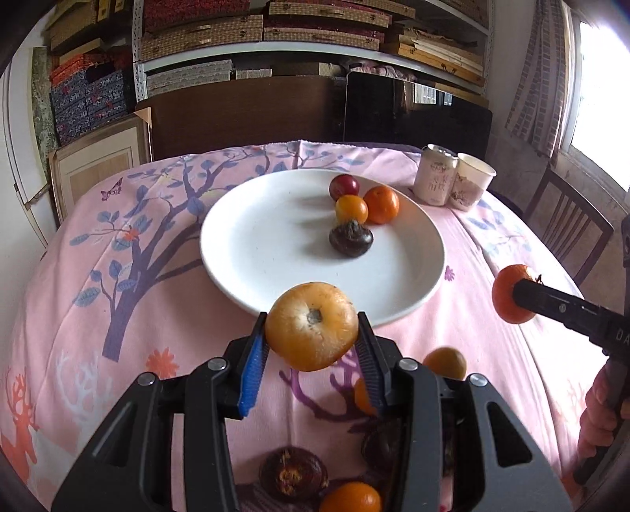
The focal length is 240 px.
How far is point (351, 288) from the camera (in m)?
0.22
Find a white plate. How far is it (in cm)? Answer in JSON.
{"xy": [263, 240], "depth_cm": 26.1}
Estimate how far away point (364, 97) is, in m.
0.86
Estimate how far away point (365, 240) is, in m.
0.24
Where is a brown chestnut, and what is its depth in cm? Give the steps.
Position in the image: (351, 239)
Opposite edges: (335, 227), (367, 250)
Apparent size = √((367 - 335)² + (250 - 227)²) = 39 px
Actual size ≈ 4.0 cm
Distance from the camera = focal length · actual size / apparent size = 240 · 4.0 / 39 = 24.6 cm
